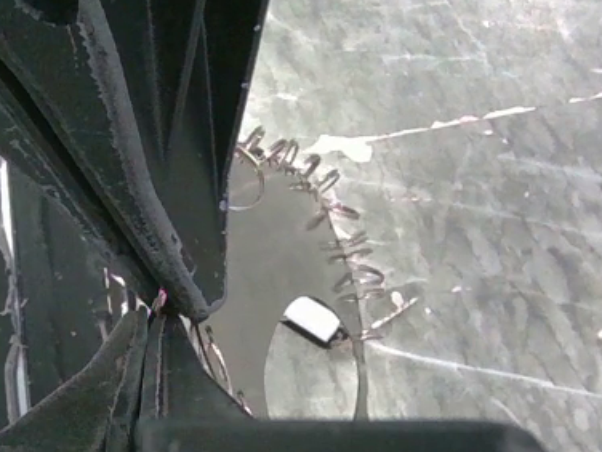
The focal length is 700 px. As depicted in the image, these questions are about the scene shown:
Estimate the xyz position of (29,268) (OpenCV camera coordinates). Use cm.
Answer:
(-15.0, 2.3, 36.5)

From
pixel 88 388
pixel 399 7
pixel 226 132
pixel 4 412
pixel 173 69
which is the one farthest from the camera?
pixel 399 7

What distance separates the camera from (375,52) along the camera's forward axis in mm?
385

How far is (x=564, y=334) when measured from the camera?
0.355 m

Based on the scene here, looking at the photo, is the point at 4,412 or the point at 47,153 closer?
the point at 47,153

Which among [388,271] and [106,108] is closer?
[106,108]

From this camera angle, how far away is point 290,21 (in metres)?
0.390

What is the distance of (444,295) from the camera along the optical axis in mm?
359

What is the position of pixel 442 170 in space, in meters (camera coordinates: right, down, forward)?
(0.070, -0.028, 0.371)

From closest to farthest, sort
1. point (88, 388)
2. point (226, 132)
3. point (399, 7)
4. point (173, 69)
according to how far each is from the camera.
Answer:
point (88, 388) → point (173, 69) → point (226, 132) → point (399, 7)

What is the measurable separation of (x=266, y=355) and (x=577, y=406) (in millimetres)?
147

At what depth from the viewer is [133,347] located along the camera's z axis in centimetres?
11.6

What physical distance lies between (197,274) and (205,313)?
0.036ft

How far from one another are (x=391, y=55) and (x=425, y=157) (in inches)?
2.32

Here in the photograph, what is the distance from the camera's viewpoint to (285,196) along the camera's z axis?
371mm

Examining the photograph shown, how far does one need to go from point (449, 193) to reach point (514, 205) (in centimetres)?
3.2

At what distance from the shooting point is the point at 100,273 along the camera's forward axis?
36.5 cm

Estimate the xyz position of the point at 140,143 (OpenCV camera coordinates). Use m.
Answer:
(-0.026, -0.013, 0.108)

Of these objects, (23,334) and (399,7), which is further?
(399,7)

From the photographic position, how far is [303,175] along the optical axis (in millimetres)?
373

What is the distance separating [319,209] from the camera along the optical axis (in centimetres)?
37.0

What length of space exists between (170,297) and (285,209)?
0.236m

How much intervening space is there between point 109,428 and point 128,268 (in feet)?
0.168
